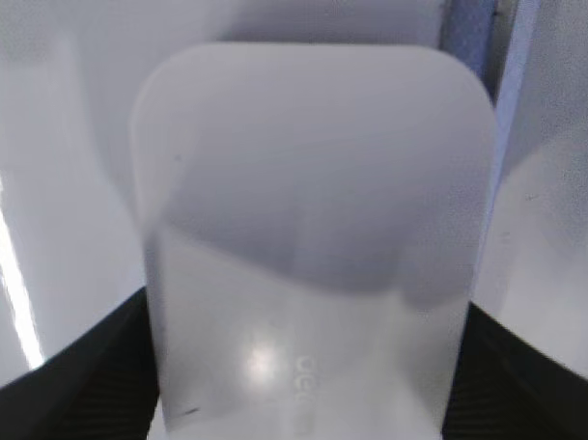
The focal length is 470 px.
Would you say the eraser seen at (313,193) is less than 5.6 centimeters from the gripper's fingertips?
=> yes
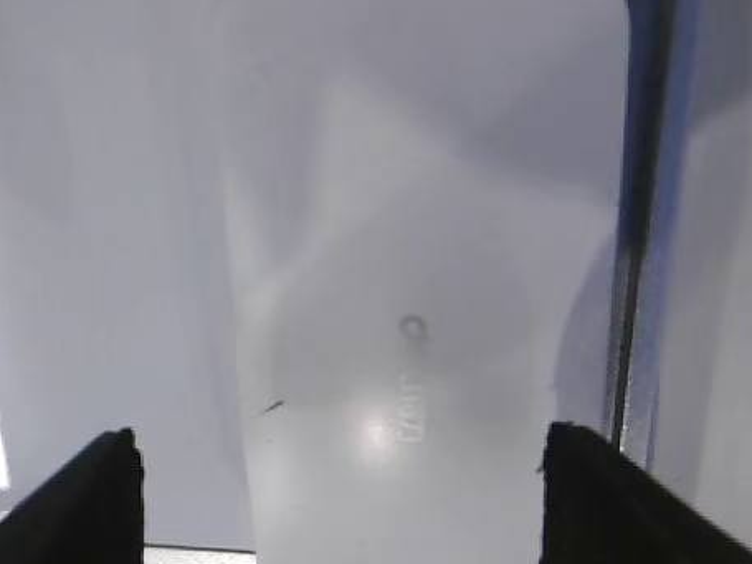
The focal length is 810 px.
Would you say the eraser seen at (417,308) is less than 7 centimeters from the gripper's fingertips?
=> yes
